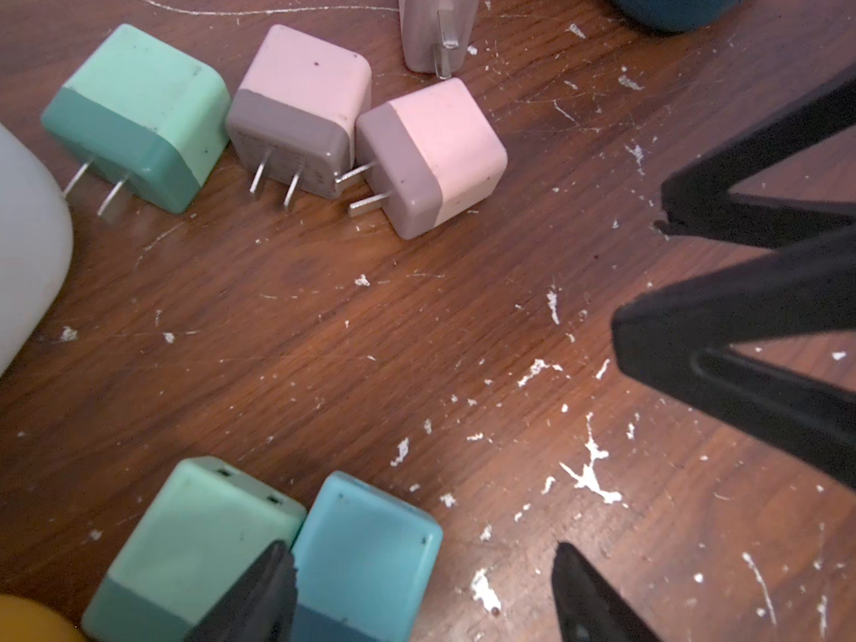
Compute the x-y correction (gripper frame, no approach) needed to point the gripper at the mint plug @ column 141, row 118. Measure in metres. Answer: Left 0.091 metres, up 0.092 metres.
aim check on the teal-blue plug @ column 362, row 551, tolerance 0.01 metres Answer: No.
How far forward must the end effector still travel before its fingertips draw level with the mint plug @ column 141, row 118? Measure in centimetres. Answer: 7.9 centimetres.
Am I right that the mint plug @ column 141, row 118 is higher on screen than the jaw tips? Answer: Yes.
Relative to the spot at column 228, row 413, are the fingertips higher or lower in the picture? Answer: Lower.
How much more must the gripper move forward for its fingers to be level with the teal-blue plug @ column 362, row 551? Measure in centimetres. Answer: 0.8 centimetres.
